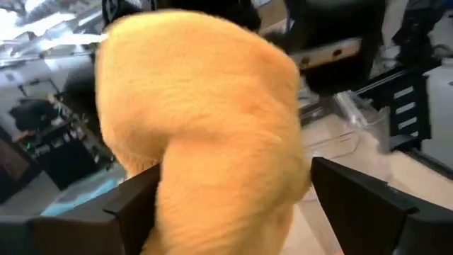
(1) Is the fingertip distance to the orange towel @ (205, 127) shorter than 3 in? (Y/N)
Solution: Y
